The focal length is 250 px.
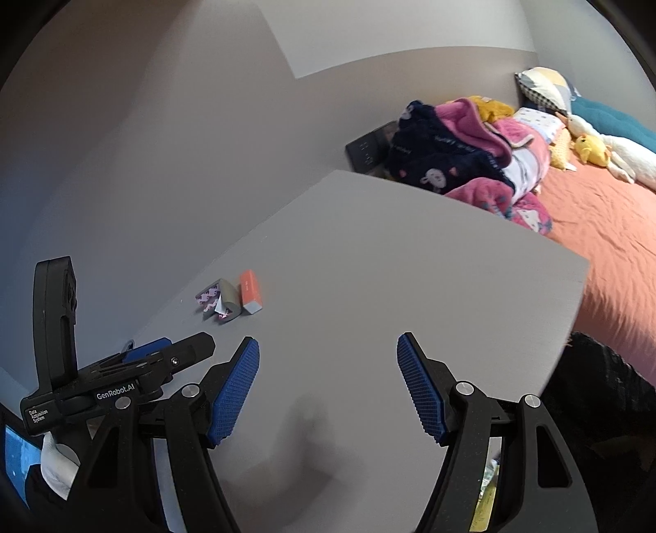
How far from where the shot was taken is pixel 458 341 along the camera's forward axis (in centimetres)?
19.4

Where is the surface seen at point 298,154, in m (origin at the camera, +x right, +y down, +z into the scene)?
(-0.059, -0.237, 0.449)

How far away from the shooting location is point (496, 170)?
0.351 m

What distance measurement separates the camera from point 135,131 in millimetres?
259

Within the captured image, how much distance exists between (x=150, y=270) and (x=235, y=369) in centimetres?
41.3

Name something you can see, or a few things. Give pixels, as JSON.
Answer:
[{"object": "bed", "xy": [606, 230]}]

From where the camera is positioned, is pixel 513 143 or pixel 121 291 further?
pixel 513 143

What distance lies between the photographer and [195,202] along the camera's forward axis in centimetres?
38.2

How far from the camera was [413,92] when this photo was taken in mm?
516

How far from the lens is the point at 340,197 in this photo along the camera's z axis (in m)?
0.422

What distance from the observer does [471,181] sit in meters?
0.362

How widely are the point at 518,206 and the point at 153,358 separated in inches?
28.36

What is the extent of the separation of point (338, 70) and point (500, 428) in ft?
1.925

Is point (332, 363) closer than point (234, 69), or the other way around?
point (332, 363)

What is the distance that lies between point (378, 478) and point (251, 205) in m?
0.455

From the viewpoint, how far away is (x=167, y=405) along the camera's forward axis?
2.45 inches

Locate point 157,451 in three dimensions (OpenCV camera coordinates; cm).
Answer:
(-22.1, 22.7, 20.7)

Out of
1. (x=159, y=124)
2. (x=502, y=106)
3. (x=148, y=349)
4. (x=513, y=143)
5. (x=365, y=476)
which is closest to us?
(x=365, y=476)
